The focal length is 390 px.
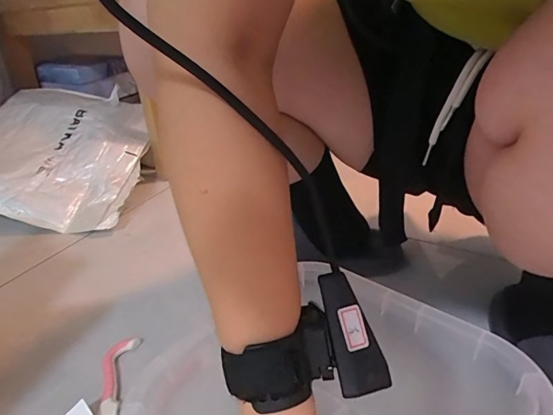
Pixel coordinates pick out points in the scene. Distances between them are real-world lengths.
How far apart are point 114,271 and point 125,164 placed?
0.279 meters

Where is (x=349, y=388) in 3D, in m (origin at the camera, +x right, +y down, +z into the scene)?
(0.040, 0.101, 0.224)

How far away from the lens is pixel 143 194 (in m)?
0.831

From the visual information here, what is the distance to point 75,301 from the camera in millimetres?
603

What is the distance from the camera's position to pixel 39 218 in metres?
0.759

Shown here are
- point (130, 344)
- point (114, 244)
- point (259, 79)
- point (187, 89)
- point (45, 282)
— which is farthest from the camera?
point (114, 244)

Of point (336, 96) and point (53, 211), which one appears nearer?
point (336, 96)

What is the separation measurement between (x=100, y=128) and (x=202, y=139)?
0.822m

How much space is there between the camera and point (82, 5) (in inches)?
32.29

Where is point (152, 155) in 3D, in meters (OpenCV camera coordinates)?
(-0.305, -0.128, 0.950)

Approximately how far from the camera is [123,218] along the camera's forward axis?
2.538 feet

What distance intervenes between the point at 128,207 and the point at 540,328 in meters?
0.695

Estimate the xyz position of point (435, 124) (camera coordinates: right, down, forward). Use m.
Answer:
(0.144, -0.075, 0.370)

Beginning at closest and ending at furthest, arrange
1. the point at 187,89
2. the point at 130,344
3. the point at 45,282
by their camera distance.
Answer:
1. the point at 187,89
2. the point at 130,344
3. the point at 45,282

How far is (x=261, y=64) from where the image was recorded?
0.717 feet

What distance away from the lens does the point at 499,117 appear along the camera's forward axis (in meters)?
0.223

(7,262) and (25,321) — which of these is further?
(7,262)

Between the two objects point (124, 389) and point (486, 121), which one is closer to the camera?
point (486, 121)

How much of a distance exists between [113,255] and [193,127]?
0.583 metres

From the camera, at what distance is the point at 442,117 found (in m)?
0.365

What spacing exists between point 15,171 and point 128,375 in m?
0.585

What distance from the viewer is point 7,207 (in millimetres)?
750

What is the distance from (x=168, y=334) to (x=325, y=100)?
0.366 metres
